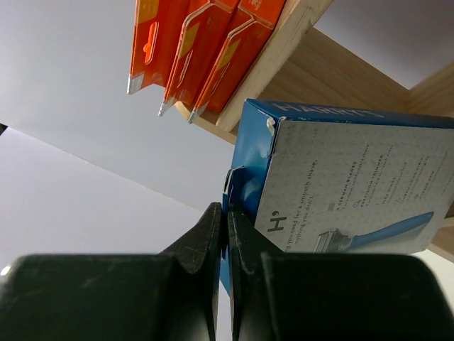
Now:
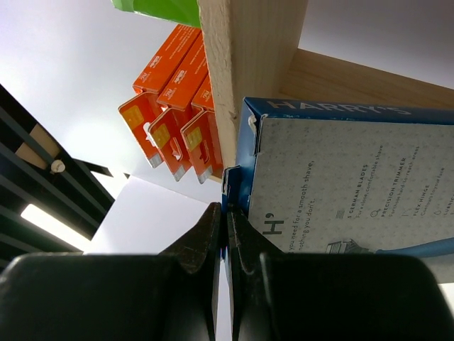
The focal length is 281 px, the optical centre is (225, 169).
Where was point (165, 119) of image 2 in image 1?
[202, 17]
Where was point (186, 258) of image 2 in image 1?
on the gripper
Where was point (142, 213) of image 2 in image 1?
[23, 176]
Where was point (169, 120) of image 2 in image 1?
[204, 21]
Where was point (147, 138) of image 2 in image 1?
[145, 47]
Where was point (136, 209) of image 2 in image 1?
[15, 171]
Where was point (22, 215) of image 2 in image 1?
out of view
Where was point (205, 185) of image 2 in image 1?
[115, 150]
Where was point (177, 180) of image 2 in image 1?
[162, 114]
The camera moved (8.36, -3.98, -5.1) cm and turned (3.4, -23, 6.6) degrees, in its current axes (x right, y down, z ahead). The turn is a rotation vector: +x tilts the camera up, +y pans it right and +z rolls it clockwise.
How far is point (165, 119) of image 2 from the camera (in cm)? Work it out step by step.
In image 1: (202, 17)
Lens distortion: small
Without the rotation = (202, 17) rotated by (-3.4, 23, -6.6) degrees = (300, 30)
Disparity in x = 300 - 165 = 135 px
Pixels from centre = 300 - 225 = 75 px
Depth = (focal length * move right - pixels from centre * move ahead) / disparity = (281 * 8.36 - 75 * (-5.1)) / 135 = (2349.16 - (-382.5)) / 135 = 2731.66 / 135 = 20.2 cm
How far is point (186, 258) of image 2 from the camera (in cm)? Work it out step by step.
In image 1: it moves with the camera, so can't triangulate
Depth by eye ~ 7.6 cm
